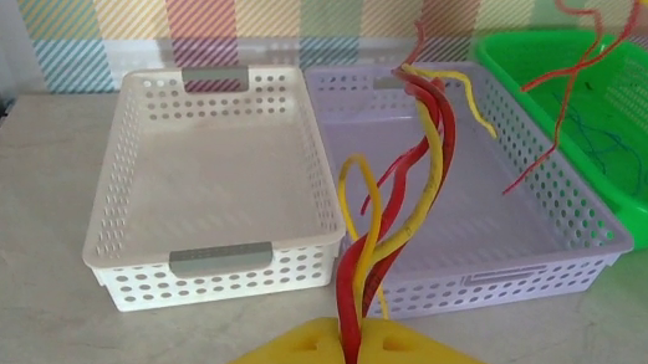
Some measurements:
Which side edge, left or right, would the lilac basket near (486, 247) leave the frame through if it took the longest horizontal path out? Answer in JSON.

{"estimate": "left"}

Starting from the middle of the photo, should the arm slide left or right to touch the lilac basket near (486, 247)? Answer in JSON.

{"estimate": "right"}

